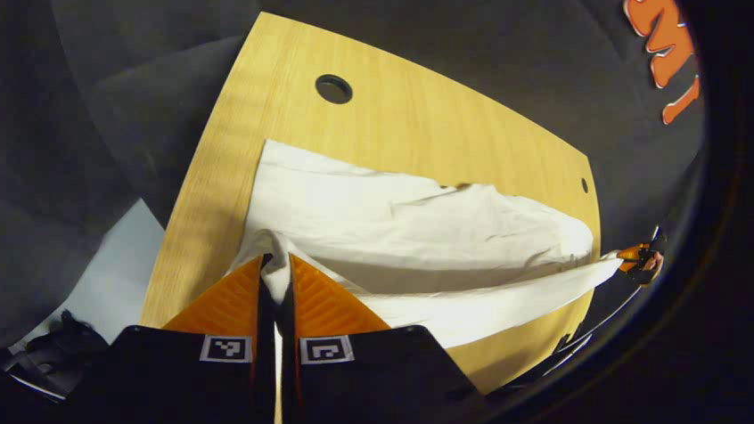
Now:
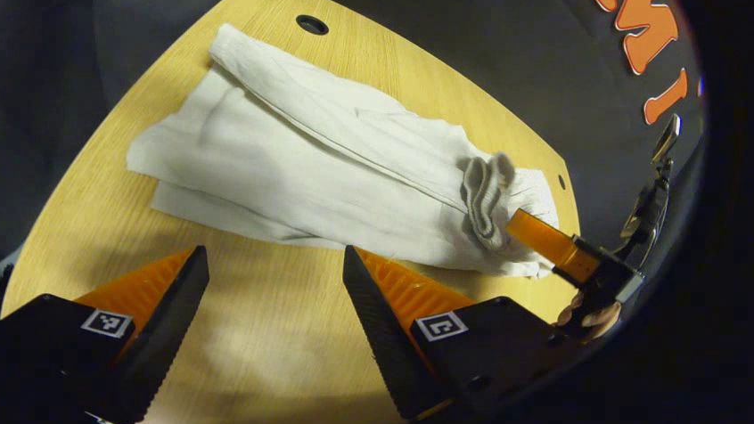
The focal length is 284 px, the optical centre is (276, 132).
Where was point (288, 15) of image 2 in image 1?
[306, 80]
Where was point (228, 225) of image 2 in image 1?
hidden
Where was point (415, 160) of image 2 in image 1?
[449, 240]
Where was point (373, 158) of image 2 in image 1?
[411, 254]
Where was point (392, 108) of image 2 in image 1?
[428, 184]
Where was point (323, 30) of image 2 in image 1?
[347, 93]
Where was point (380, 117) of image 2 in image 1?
[416, 201]
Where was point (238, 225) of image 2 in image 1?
hidden
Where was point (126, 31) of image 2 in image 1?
[126, 108]
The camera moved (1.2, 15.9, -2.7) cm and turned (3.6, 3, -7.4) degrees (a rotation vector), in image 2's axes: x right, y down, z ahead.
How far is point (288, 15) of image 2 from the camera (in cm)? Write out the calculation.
In image 1: (306, 80)
Lens distortion: too large to triangulate
Estimated depth ≈ 43.5 cm
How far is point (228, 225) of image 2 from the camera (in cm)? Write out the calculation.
In image 1: hidden, so can't triangulate
Estimated depth ≈ 20.5 cm
